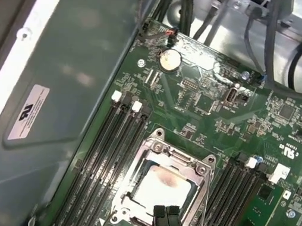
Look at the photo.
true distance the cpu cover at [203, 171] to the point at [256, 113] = 77 millimeters
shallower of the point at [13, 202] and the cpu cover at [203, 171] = The point at [13, 202]
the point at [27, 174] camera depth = 154 millimeters
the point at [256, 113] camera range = 226 millimeters
